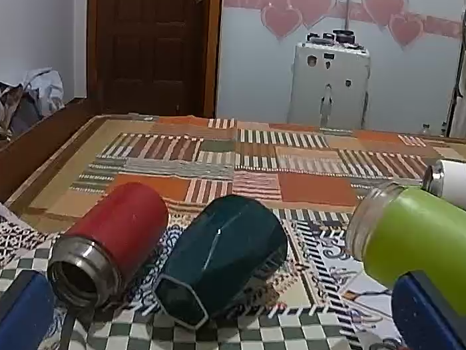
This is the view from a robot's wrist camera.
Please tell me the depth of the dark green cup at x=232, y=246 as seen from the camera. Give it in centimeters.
26.0 centimeters
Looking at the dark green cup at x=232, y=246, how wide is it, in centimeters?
6.2 centimeters
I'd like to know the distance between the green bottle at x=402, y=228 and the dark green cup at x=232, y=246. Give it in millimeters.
108 millimeters
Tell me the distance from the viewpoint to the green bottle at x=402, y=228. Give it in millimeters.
209 millimeters
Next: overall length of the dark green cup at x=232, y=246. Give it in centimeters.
9.9 centimeters
